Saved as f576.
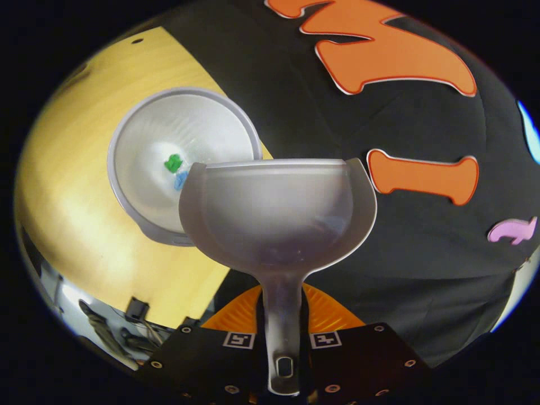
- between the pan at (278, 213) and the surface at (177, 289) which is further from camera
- The surface at (177, 289)
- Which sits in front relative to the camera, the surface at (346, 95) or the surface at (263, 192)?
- The surface at (263, 192)
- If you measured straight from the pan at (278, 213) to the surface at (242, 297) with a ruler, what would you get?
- 3.5 inches
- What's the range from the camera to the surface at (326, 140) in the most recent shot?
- 16.6 inches
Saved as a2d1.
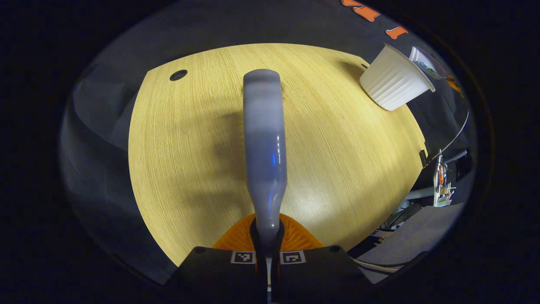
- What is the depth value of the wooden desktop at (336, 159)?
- 9.2 inches
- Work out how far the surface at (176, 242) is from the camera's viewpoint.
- 6.0 inches
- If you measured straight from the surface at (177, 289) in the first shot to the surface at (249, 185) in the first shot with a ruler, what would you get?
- 16.8 inches
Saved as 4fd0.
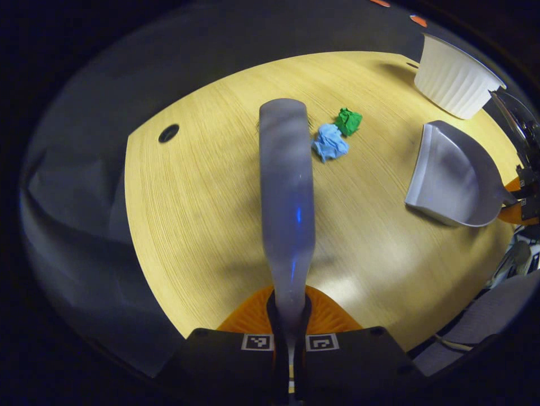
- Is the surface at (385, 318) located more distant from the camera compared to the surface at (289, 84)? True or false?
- False
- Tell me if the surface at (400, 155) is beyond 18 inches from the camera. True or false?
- False
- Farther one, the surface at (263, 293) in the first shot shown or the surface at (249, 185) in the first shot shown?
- The surface at (249, 185) in the first shot shown
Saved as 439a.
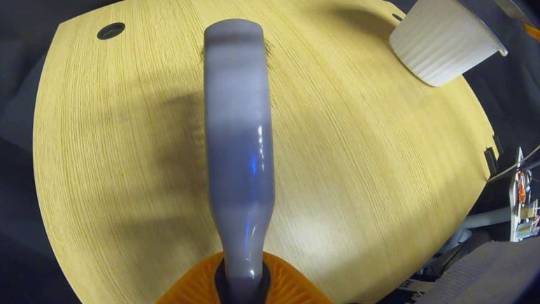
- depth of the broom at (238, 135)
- 4.0 inches
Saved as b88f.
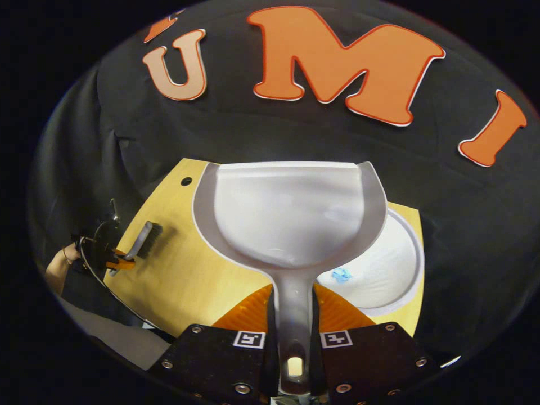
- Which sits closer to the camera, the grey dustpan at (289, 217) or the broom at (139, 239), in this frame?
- The grey dustpan
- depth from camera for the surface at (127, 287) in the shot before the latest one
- 5.8 inches
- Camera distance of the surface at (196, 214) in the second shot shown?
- 6.9 inches
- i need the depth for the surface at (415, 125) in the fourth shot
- 11.9 inches
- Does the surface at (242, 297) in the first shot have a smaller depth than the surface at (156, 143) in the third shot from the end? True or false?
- True
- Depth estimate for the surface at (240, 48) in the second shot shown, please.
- 11.8 inches
